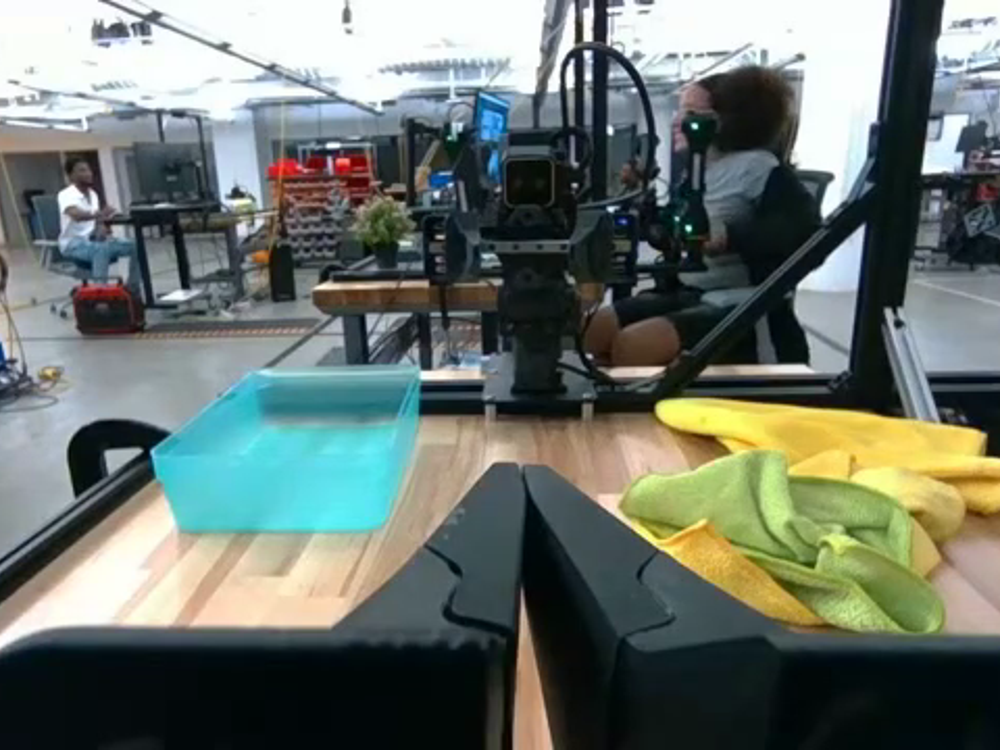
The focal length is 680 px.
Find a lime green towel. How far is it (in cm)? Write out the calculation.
Position in the image: (819, 530)
Edge pixels: (667, 475), (936, 593)
Apparent size = √((936 − 667)² + (593 − 475)²) = 294 px
Actual size ≈ 16.9 cm
Distance = focal length × actual size ÷ apparent size = 680 × 16.9 ÷ 294 = 39.1 cm
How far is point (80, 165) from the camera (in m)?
4.758
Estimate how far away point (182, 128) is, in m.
4.829
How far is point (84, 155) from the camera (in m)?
4.823
